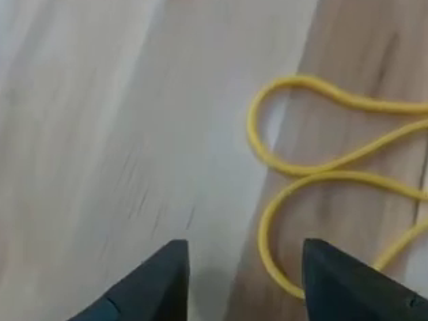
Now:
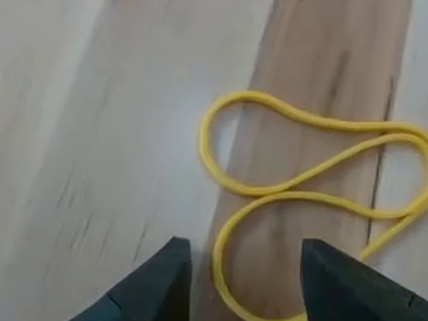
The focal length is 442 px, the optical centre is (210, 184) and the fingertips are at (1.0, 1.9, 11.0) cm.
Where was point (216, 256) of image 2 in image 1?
[261, 233]
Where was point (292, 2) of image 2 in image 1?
out of view
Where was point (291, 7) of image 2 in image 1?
out of view
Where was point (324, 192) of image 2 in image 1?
[370, 172]
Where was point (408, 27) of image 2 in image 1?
out of view
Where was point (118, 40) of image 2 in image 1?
[175, 33]
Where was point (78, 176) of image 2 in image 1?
[135, 156]
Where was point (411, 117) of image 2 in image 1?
out of view
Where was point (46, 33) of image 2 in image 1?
[113, 31]
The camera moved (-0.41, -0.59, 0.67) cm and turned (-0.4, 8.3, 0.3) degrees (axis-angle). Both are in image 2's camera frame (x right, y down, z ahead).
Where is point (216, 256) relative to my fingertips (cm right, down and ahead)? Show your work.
In image 1: (261, 233)
Lens distortion: small
Without the rotation = (261, 233) rotated by (0.4, -8.3, -0.3) degrees = (197, 229)
Shift in y = 229 - 256 = -27 px
Pixels from centre = 229 - 184 = 45 px
Depth = (focal length × move down - pixels from centre × move ahead) / shift = (442 × (-0.59) - 45 × 0.67) / (-27) = (-260.78 - 30.15) / (-27) = -290.93 / (-27) = 10.8 cm
Right of the camera = (x - centre x) × depth / focal length = (216 - 210) × 10.8 / 442 = 0.1 cm
Down from the camera = (y - centre y) × depth / focal length = (256 - 184) × 10.8 / 442 = 1.8 cm
Offset = (right, down, depth) - fingertips = (0.1, 1.8, 10.8) - (1.0, 1.9, 11.0) = (-0.9, -0.1, -0.2) cm
Would the fingertips close on that exact spot? yes
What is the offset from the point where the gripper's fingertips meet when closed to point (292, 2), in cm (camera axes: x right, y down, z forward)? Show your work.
In image 1: out of view, so can't triangulate
Depth by eye ≈ 11.6 cm
Right of the camera = (x - centre x) × depth / focal length = (292 - 210) × 11.6 / 442 = 2.2 cm
Down from the camera = (y - centre y) × depth / focal length = (2 - 184) × 11.6 / 442 = -4.8 cm
Offset = (right, down, depth) - fingertips = (2.2, -4.8, 11.6) - (1.0, 1.9, 11.0) = (1.2, -6.7, 0.6) cm
Would the fingertips close on that exact spot? no
